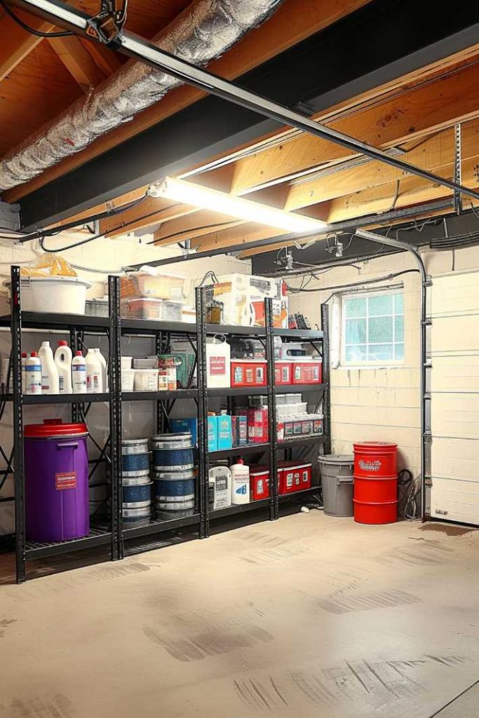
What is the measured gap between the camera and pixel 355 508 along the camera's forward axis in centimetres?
620

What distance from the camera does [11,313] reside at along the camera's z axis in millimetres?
4500

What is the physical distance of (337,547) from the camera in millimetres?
5281

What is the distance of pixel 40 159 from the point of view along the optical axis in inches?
152

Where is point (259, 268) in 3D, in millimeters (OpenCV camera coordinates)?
(243, -1122, 7652)

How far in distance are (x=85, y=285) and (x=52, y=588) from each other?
2.25m

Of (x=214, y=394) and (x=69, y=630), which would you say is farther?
(x=214, y=394)

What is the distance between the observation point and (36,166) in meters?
3.97

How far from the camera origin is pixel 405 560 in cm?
487

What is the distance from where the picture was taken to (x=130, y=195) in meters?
4.82

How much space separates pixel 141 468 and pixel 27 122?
284 centimetres

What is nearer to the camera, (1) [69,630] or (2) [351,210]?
(1) [69,630]

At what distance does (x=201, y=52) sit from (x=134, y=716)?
2843 millimetres

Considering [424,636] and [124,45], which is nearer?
[124,45]

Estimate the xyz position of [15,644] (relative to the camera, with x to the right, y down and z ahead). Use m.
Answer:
(-1.24, 1.57, 3.42)

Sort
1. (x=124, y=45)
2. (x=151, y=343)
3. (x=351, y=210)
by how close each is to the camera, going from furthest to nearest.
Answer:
(x=151, y=343) → (x=351, y=210) → (x=124, y=45)

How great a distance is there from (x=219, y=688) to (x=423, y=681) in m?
0.98

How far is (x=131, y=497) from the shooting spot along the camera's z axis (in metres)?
5.25

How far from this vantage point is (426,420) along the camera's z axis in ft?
20.1

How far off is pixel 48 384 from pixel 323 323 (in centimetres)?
347

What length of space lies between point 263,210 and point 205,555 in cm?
283

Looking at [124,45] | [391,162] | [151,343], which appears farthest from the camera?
[151,343]

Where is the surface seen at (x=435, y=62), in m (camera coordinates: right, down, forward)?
(0.82, -1.25, 2.61)
